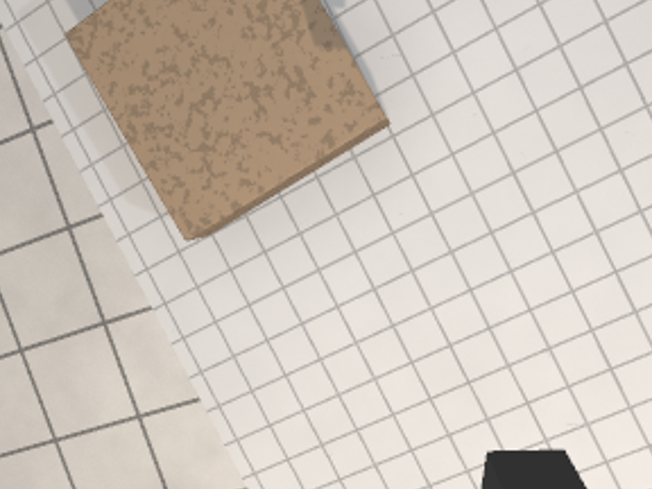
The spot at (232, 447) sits twenty-nine centimetres from the camera.
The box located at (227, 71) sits twenty-four centimetres from the camera.
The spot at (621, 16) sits twenty-five centimetres from the camera.
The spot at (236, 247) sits twenty-eight centimetres from the camera.
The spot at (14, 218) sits twenty-nine centimetres from the camera.
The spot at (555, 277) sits twenty-six centimetres from the camera.
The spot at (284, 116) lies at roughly twenty-four centimetres from the camera.
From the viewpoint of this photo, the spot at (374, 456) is twenty-eight centimetres away.
